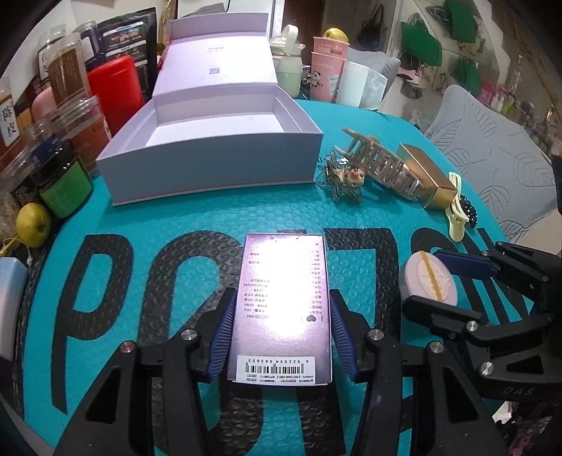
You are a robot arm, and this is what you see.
**Give the pixel coordinates of the open lavender gift box.**
(x=214, y=147)

**Find a small trinket and give the pixel.**
(x=346, y=177)

**Point to a cream hair clip.**
(x=457, y=214)

**Find a flat purple box and give the pixel.**
(x=283, y=309)

